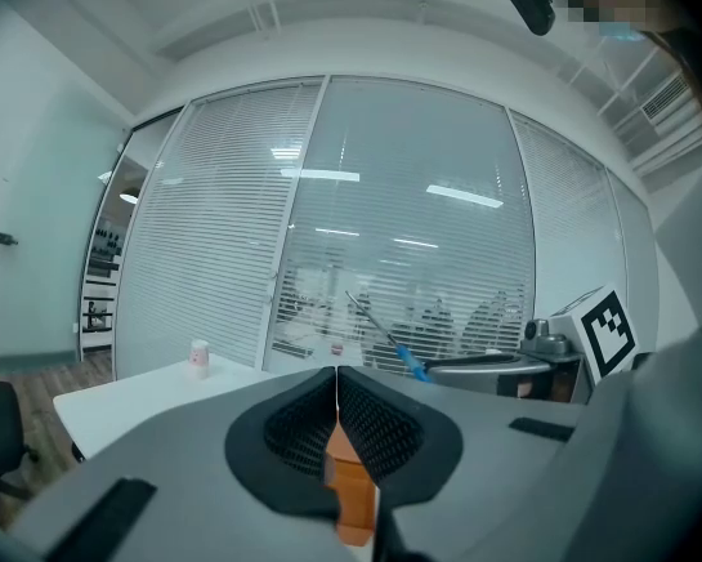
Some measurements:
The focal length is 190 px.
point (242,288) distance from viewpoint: 28.2 inches.
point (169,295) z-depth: 28.2 inches.
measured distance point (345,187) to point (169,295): 38.8 inches.
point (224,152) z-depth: 31.7 inches.
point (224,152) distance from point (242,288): 30.5 inches.
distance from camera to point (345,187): 29.9 inches.
